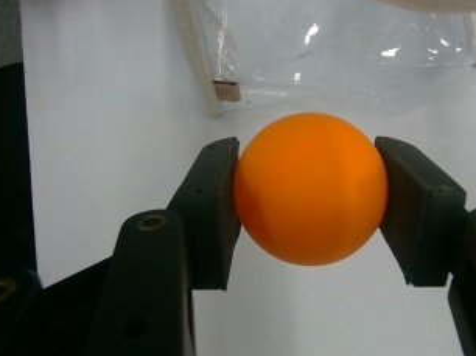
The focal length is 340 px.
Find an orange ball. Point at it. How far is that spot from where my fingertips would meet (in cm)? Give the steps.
Where the fingertips would meet: at (309, 192), depth ≈ 11.2 cm
Orange ball: at (311, 185), depth ≈ 8.6 cm
Forward = object depth − fingertip depth = 8.6 − 11.2 = -2.6 cm
Right of the fingertips ≈ -0.1 cm
Down from the fingertips ≈ -0.3 cm
Distance = √(forward² + right² + down²) = √((-2.6)² + (-0.1)² + (-0.3)²) = 2.6 cm
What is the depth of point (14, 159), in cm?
39.5
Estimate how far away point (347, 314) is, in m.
0.269
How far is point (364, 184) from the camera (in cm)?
8.8
